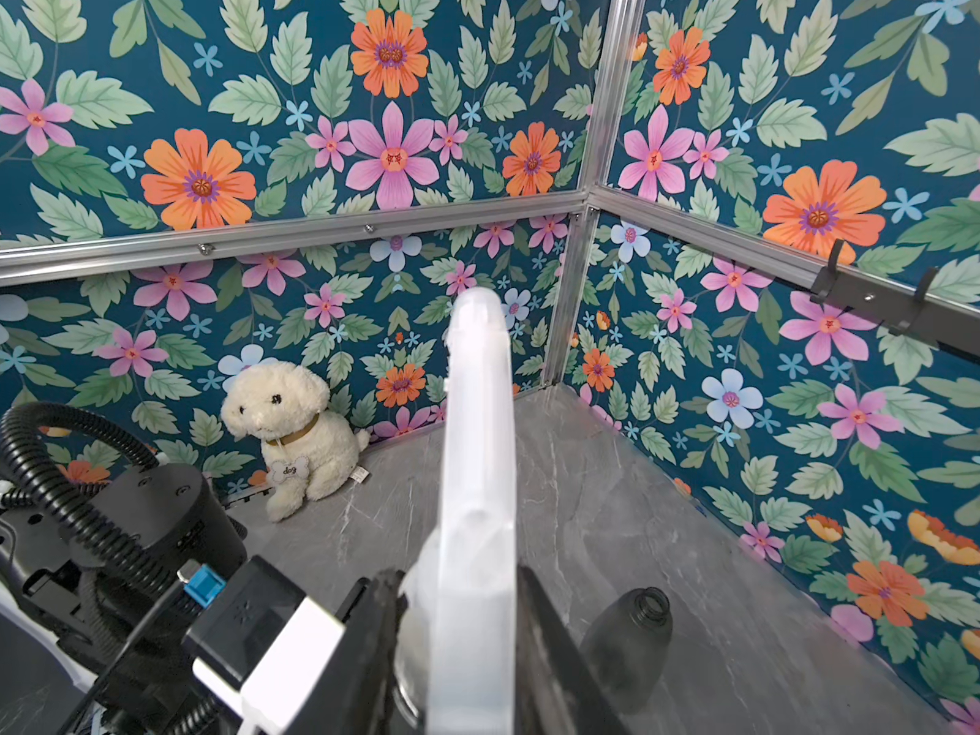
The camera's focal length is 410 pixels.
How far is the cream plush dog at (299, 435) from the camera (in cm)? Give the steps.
Real size ≈ 22.2 cm
Edge pixels: (265, 364), (328, 494)
Size in the image = √((328 − 265)² + (494 − 364)²) = 144 px
Depth = focal length × real size / size in the image = 410 × 22.2 / 144 = 63.2 cm
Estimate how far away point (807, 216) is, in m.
0.50
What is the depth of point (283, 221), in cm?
55.2
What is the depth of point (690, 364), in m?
0.68
